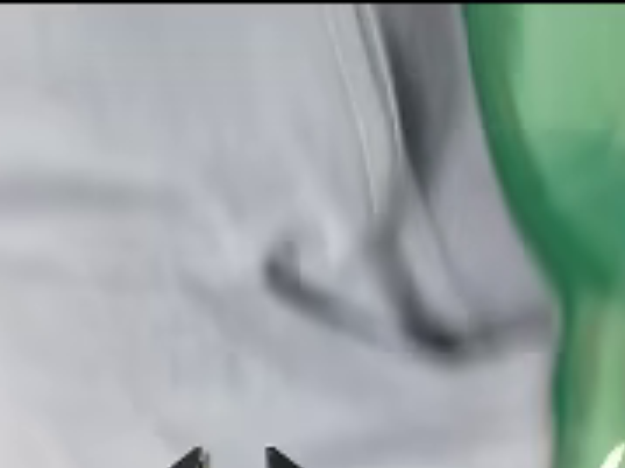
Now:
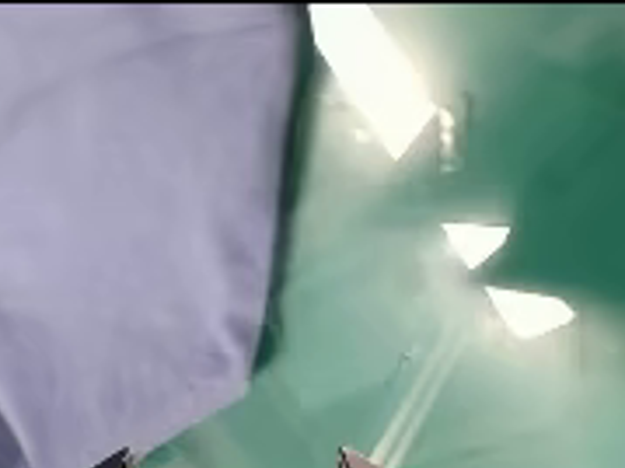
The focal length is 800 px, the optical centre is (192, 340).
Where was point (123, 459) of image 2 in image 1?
on the gripper
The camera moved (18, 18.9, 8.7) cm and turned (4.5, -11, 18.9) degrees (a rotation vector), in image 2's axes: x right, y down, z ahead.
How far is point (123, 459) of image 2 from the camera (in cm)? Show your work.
In image 1: it moves with the camera, so can't triangulate
Depth by eye ≈ 19.2 cm
